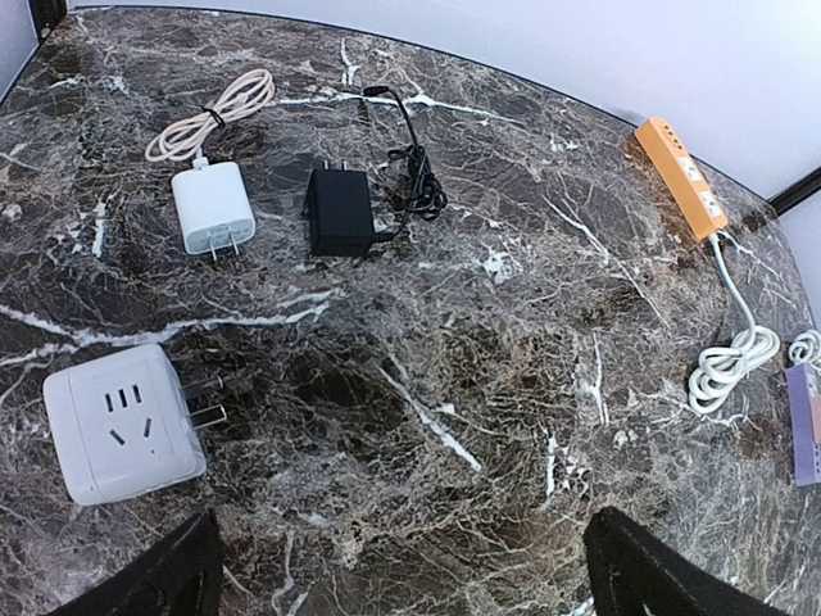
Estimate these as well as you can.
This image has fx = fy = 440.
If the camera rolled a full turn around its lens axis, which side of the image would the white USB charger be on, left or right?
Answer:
Left.
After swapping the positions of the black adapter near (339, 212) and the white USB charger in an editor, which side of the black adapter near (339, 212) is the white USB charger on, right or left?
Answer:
Right.
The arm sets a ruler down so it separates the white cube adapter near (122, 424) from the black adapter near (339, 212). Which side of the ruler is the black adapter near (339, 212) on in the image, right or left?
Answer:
Right.
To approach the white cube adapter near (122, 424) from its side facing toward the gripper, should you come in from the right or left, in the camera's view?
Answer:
Right.
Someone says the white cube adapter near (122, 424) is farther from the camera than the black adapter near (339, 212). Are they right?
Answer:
No.
